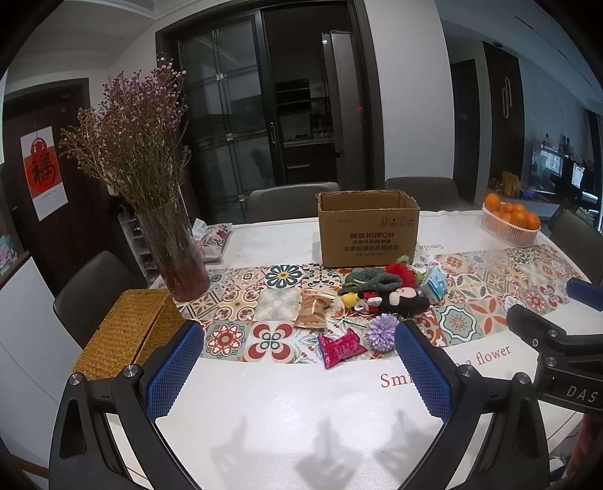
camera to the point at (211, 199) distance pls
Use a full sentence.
From the lens, the point at (211, 199) is about 6.0 feet away.
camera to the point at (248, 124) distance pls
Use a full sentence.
The picture puts the point at (248, 124) at a depth of 4.9 feet.
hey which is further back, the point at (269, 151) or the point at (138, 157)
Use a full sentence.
Comparing how far the point at (269, 151) and the point at (138, 157) are from the camera, the farther is the point at (269, 151).
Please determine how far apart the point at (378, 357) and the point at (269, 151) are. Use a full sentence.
The 3D distance between the point at (378, 357) and the point at (269, 151) comes to 5.3 feet.
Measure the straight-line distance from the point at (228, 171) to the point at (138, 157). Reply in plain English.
Straight-line distance, the point at (228, 171) to the point at (138, 157): 4.8 feet.
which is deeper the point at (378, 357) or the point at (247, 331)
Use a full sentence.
Depth comparison of the point at (378, 357) and the point at (247, 331): the farther is the point at (247, 331).
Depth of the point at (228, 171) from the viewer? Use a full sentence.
The z-distance from the camera to the point at (228, 171) is 5.6 feet.
